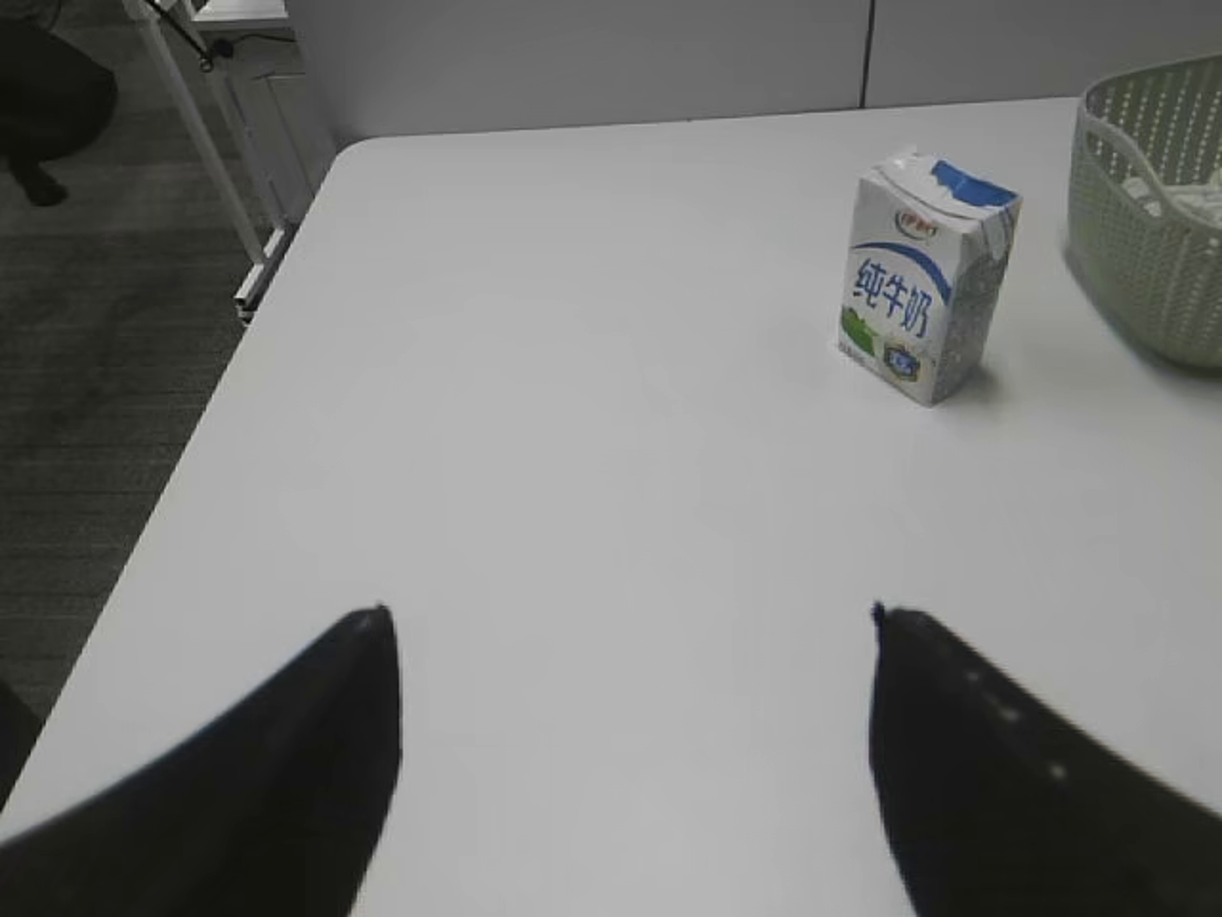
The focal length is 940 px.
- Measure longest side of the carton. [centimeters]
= 10.7
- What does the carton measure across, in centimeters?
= 6.7
